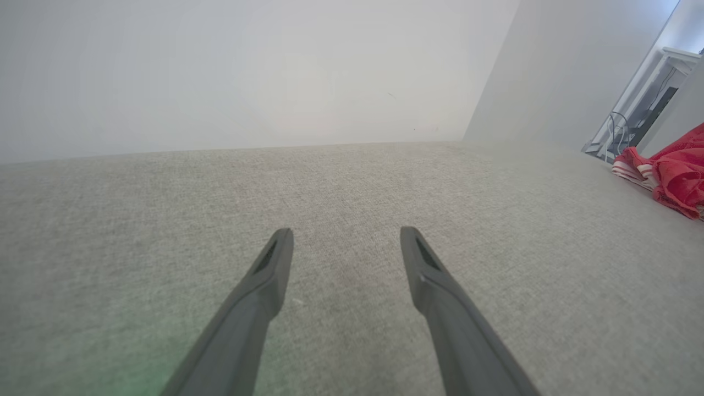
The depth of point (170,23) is 0.278 m.
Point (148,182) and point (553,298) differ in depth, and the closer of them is point (553,298).
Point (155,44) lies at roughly 0.282 m from the camera.
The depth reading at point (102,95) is 0.280 m.
